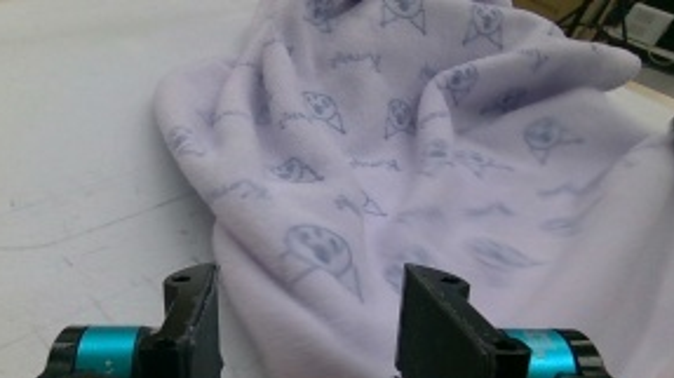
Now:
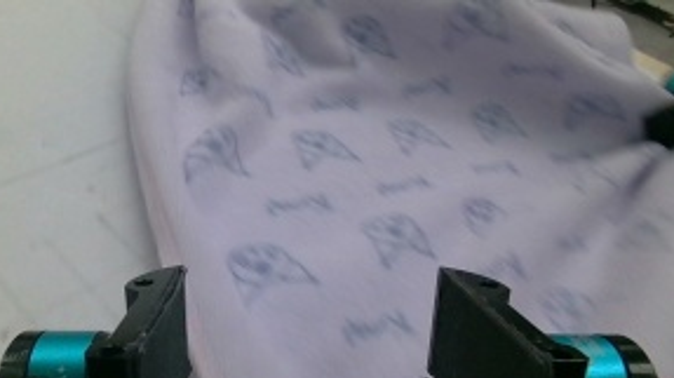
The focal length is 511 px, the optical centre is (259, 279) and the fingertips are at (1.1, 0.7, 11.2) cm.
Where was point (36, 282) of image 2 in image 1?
[139, 317]
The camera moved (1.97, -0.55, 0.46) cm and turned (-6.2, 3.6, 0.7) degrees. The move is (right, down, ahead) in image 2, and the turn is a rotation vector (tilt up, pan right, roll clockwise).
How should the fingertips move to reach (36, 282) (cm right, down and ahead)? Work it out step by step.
Same point in image 1: (139, 317)
Lens distortion: small
With the camera's turn undone = (139, 317) rotated by (6.2, -3.6, -0.7) degrees = (105, 263)
Parallax in x = 105 - 36 = 69 px
Pixels from centre = 105 - 259 = -154 px
Depth = (focal length × move right - pixels from centre × move ahead) / parallax = (511 × 1.97 - (-154) × 0.46) / 69 = (1006.67 - (-70.84)) / 69 = 1077.51 / 69 = 15.6 cm
Right of the camera = (x - centre x) × depth / focal length = (36 - 259) × 15.6 / 511 = -6.8 cm
Down from the camera = (y - centre y) × depth / focal length = (282 - 279) × 15.6 / 511 = 0.1 cm
Offset = (right, down, depth) - fingertips = (-6.8, 0.1, 15.6) - (1.1, 0.7, 11.2) = (-7.9, -0.6, 4.4) cm
Is that point where the fingertips would close? no
